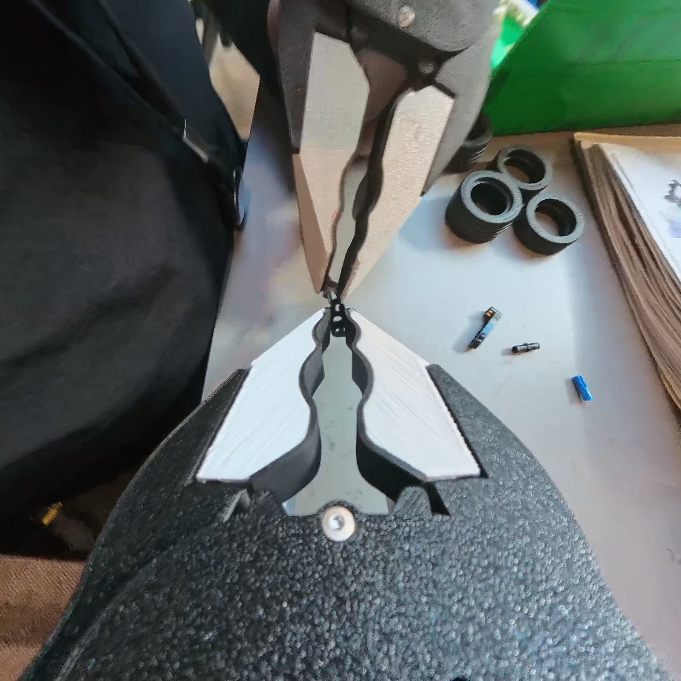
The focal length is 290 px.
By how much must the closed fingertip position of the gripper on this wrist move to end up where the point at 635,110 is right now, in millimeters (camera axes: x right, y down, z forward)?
(238, -171, 77)

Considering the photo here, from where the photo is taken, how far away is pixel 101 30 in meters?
0.107

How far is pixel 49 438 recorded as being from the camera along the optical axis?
117 millimetres

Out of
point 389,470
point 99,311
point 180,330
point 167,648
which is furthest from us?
point 180,330

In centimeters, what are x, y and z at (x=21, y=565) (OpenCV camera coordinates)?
(-79.1, 55.7, 70.7)

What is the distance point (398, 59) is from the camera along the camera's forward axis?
0.127 m

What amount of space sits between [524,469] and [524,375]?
5.45 inches

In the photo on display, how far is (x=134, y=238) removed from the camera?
12.3 cm

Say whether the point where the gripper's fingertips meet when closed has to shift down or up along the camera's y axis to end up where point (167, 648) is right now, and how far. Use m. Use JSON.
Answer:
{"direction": "down", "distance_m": 0.055}

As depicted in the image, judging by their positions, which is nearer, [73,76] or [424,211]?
[73,76]

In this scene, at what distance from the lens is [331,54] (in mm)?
112

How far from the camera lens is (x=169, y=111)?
12.6 centimetres

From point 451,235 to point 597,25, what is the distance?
0.128 metres

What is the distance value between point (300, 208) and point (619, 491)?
0.779 feet

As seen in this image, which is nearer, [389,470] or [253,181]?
[389,470]

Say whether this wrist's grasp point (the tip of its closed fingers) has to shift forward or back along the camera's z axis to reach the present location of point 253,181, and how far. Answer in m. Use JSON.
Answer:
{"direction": "forward", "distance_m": 0.050}

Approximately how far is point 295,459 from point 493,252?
0.203 meters

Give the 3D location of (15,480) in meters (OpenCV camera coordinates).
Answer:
(-0.144, 0.062, 0.126)

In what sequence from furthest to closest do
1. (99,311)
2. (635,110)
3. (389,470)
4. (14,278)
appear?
(635,110), (99,311), (14,278), (389,470)

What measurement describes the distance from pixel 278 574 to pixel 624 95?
0.354 meters

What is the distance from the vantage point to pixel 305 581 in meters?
0.045

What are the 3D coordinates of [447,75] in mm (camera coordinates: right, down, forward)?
(46, -114, 123)

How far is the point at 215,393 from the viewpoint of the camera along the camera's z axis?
0.085 metres

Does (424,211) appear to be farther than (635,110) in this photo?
No

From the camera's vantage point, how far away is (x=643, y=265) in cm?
19.3

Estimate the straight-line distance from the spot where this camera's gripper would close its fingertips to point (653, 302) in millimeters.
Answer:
207

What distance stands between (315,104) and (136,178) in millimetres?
83
